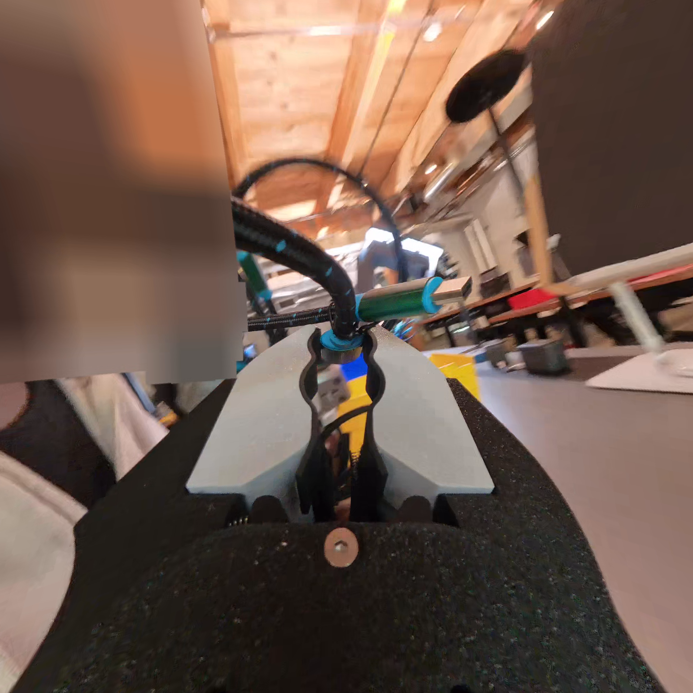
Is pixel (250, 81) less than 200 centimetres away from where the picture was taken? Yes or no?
No
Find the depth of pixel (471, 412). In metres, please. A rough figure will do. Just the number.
0.08
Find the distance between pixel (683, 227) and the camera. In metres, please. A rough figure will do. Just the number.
0.33
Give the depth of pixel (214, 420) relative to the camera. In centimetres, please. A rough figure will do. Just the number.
8
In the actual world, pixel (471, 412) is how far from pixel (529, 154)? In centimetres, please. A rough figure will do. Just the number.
603
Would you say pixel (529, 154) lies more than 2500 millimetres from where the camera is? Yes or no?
Yes
